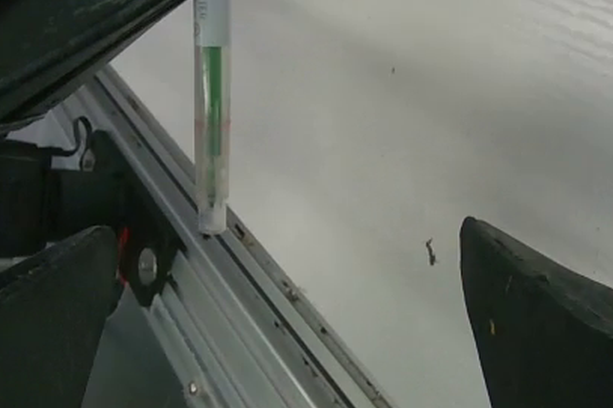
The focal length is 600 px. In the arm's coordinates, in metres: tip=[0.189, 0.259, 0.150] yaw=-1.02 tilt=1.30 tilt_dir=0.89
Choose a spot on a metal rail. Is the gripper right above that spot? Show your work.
Metal rail: pixel (276, 353)
Where the gripper would land: (549, 262)
Offset right in the image ≈ -0.178 m
Offset up in the image ≈ -0.037 m
Image right, in the arm's axes = (cos(yaw), sin(yaw)) = (cos(-1.02), sin(-1.02)) = (0.523, -0.852)
Image up, in the arm's axes = (-sin(yaw), cos(yaw)) = (0.852, 0.523)
Move = offset right · image right + offset up · image up = -0.178 · (0.523, -0.852) + (-0.037) · (0.852, 0.523) = (-0.125, 0.132) m
New position = tip + move = (0.189, 0.259) + (-0.125, 0.132) = (0.064, 0.391) m
Length of the move = √((-0.125)² + 0.132²) = 0.182 m
Lined up (within 0.02 m)? 0.182 ≥ 0.02, so no
